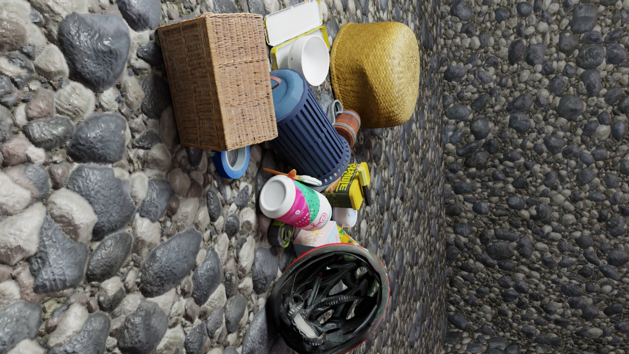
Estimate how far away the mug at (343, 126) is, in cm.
121.0
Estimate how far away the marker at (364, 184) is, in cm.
116.5
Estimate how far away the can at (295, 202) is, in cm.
94.4
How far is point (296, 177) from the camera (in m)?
0.924
